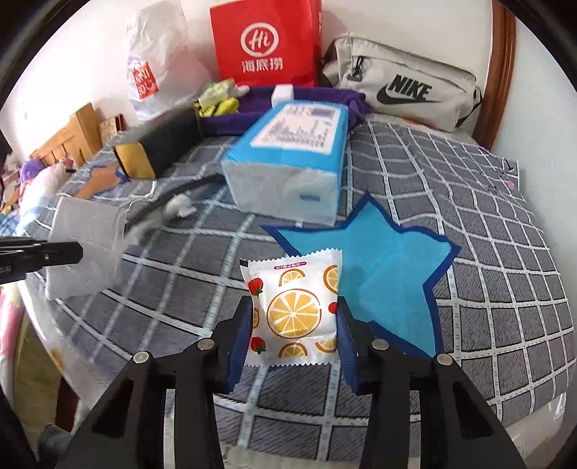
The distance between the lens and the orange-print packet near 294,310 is 10.8 cm.
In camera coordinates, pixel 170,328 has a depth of 12.8 cm.
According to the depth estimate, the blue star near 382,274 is 14.4 cm from the camera.
